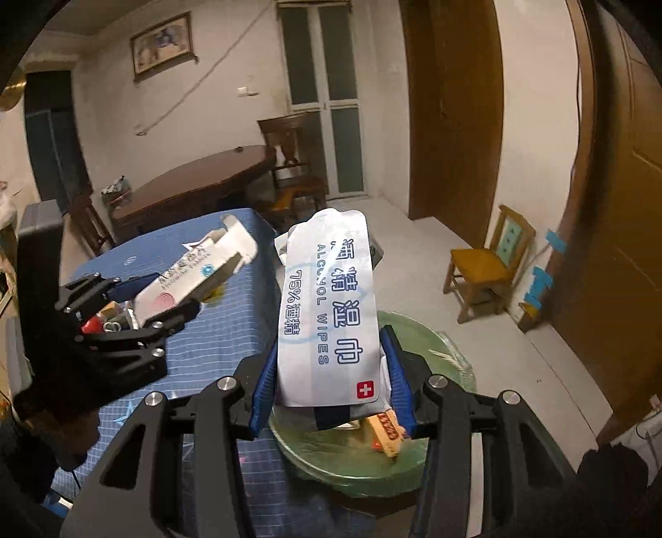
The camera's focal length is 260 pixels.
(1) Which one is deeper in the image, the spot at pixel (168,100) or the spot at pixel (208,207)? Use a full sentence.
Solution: In this photo, of the spot at pixel (208,207) and the spot at pixel (168,100), the more distant one is the spot at pixel (168,100).
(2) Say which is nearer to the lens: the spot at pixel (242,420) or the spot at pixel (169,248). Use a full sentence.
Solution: Looking at the spot at pixel (242,420) and the spot at pixel (169,248), the camera sits closer to the spot at pixel (242,420).
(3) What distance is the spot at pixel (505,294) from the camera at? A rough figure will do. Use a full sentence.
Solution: The spot at pixel (505,294) is at a depth of 1050 millimetres.
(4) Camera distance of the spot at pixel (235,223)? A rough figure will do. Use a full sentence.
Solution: From the look of it, the spot at pixel (235,223) is 204 millimetres from the camera.
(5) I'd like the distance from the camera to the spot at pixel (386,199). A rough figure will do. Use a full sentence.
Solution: Measured from the camera, the spot at pixel (386,199) is 2387 millimetres away.
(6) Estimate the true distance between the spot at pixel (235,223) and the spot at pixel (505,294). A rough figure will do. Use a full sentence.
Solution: The actual distance between the spot at pixel (235,223) and the spot at pixel (505,294) is close to 1268 millimetres.
